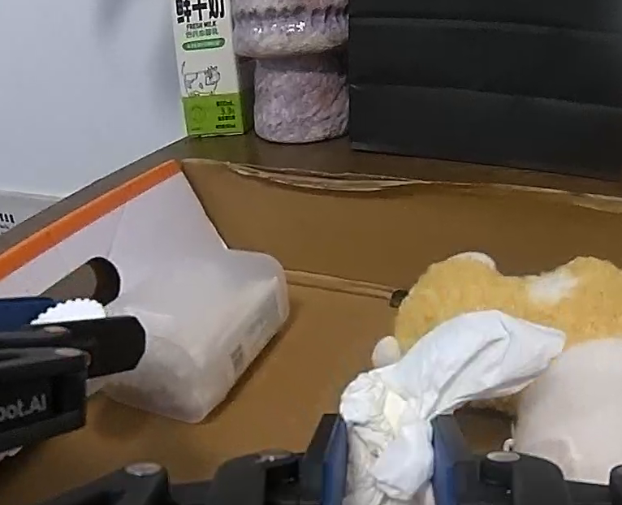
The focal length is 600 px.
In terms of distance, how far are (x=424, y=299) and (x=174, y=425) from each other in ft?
0.39

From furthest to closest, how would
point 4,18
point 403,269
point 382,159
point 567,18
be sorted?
1. point 4,18
2. point 382,159
3. point 567,18
4. point 403,269

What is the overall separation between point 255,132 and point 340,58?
0.14 metres

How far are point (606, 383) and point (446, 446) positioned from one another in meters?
0.09

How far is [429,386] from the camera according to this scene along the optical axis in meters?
0.14

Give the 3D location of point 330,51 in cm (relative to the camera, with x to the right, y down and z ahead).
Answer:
(1.6, -20.2, 58.5)

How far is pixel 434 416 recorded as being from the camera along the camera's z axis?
134mm

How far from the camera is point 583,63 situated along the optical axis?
43.9 centimetres

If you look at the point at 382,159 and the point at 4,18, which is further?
the point at 4,18

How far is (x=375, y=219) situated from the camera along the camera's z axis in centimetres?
30.9

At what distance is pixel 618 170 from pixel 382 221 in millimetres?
270

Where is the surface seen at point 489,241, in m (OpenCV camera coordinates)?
(0.086, -0.006, 0.283)

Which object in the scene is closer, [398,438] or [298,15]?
[398,438]

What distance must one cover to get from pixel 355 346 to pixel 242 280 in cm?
6.3

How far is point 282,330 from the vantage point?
1.001 feet

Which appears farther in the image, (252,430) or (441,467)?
(252,430)

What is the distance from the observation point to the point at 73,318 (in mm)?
185

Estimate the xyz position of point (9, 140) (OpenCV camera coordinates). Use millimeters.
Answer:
(-599, -223, 1076)

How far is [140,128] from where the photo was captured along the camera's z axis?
2.894 feet

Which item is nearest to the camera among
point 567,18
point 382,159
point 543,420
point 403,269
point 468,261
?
point 543,420

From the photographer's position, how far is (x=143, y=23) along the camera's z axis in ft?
2.62

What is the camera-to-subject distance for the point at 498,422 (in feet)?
0.69

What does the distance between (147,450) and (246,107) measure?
49.6 cm
